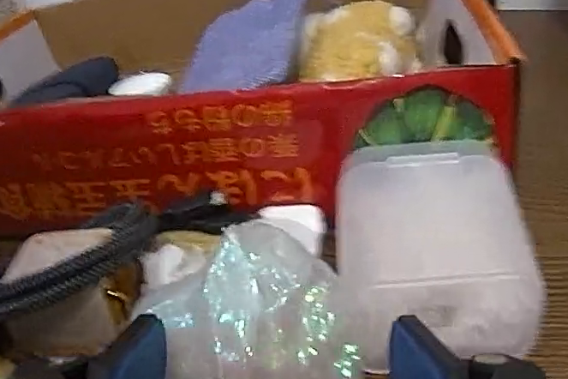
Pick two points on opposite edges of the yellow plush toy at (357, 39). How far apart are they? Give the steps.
Physical span ≈ 6.3 cm
Opposite edges: (301, 45), (413, 34)
Apparent span = √((413 - 301)² + (45 - 34)²) = 113 px
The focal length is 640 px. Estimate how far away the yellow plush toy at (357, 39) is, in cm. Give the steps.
Depth = focal length × physical span / apparent span = 640 × 6.3 / 113 = 35.7 cm
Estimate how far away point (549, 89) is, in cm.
37.5
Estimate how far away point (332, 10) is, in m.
0.373
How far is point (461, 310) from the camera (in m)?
0.183
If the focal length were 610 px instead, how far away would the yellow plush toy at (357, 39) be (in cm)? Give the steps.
Depth = focal length × physical span / apparent span = 610 × 6.3 / 113 = 34.0 cm
